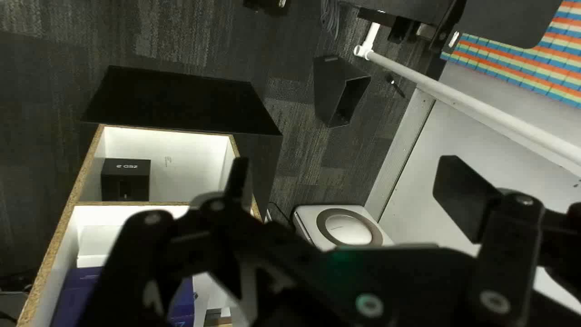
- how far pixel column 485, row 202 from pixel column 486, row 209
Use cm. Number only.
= 0.3
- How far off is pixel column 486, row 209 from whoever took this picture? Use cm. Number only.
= 11.7
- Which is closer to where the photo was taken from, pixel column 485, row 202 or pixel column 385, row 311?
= pixel column 385, row 311
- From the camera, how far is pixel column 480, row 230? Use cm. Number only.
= 12.2
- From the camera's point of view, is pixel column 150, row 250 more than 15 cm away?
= nope
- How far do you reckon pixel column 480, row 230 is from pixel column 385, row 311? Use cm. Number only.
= 7.6
